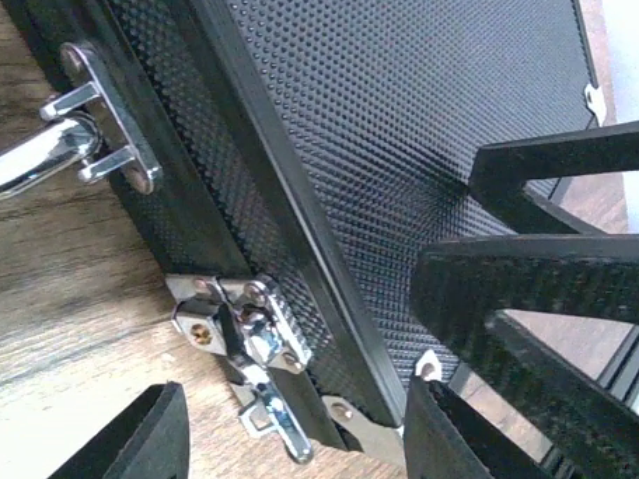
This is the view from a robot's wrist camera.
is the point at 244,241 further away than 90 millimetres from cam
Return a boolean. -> True
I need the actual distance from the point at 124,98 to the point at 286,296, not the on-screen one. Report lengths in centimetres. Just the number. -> 5.4
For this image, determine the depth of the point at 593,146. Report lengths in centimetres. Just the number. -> 13.4
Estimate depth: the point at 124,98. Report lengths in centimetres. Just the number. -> 11.2
